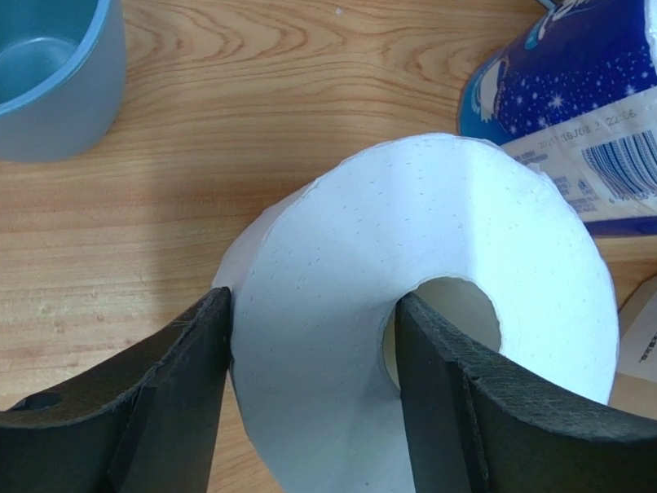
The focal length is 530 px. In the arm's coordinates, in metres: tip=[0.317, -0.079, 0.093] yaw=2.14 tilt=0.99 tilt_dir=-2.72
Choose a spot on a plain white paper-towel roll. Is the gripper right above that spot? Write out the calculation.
Plain white paper-towel roll: pixel (373, 235)
Where the gripper would land: (312, 306)
Error right in the image ≈ 0.011 m
Error up in the image ≈ 0.018 m
Image right, in the arm's axes = (cos(yaw), sin(yaw)) = (cos(2.14), sin(2.14)) = (-0.539, 0.842)
Image up, in the arm's axes = (-sin(yaw), cos(yaw)) = (-0.842, -0.539)
Move = error right · image right + error up · image up = 0.011 · (-0.539, 0.842) + 0.018 · (-0.842, -0.539) = (-0.021, 0.000) m
Goal = tip + move = (0.317, -0.079) + (-0.021, 0.000) = (0.296, -0.079) m
Length of the move = √((-0.021)² + 0.000²) = 0.021 m
Lined up (within 0.02 m)? 0.021 ≥ 0.02, so no
